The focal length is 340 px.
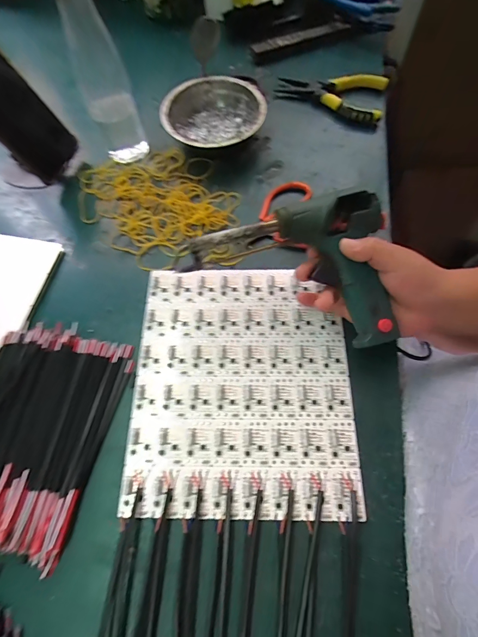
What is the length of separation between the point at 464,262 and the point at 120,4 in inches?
39.87

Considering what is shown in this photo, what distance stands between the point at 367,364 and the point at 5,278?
390mm

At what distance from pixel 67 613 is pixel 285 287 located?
33.3 cm

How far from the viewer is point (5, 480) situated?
10.97 inches

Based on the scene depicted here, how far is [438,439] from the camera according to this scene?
276mm

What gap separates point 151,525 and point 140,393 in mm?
110

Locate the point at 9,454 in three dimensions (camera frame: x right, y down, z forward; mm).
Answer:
(-195, 116, 286)

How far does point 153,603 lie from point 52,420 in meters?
0.169

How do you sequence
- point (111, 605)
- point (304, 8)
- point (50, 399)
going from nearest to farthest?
point (111, 605), point (50, 399), point (304, 8)

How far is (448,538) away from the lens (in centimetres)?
19.6

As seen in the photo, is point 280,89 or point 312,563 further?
point 280,89

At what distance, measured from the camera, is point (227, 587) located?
0.263 m

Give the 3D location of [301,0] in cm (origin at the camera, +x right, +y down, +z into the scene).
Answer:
(8.4, -42.2, 44.7)

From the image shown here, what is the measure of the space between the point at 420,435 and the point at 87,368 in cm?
30.9

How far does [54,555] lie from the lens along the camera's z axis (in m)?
0.265

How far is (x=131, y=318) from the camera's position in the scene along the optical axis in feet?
1.164

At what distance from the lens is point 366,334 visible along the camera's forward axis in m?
0.301

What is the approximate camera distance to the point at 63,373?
31.7cm

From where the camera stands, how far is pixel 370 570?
26.1cm

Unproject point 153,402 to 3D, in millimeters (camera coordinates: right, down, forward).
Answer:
(-81, 80, 319)

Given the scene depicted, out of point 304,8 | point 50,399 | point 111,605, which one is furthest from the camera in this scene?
point 304,8

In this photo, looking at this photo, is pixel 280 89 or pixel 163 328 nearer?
pixel 163 328

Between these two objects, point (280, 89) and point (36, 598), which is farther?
point (280, 89)
